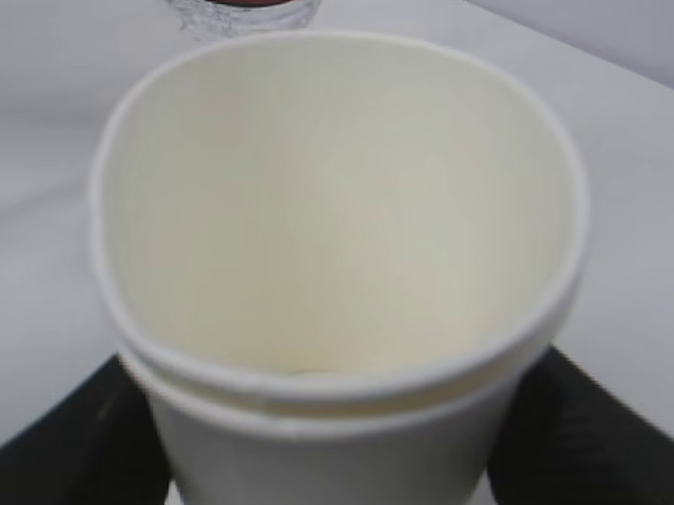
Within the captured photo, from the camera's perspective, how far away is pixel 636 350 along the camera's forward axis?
0.768ft

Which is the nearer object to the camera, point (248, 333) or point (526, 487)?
point (526, 487)

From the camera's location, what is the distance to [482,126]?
10.4 cm

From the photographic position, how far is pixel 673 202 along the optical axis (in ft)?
0.99

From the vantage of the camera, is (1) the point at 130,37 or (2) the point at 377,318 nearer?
(2) the point at 377,318

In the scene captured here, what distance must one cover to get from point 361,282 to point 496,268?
3.6cm

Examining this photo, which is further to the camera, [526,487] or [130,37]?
[130,37]

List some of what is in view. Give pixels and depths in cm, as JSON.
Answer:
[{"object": "cream-white cup", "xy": [334, 331], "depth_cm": 15.0}]

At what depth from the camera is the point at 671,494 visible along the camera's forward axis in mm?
71

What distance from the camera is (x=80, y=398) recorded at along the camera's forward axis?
92mm

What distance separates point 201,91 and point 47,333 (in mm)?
162

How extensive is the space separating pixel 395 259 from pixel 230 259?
31 mm

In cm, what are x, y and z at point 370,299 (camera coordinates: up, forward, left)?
(-0.9, 14.0, -0.7)

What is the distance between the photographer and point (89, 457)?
79 millimetres

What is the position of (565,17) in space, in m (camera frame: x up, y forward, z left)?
(0.152, 0.444, -0.147)

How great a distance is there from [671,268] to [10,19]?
0.42 metres

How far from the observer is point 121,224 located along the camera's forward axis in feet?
0.31

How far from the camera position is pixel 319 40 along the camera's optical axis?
0.351 feet
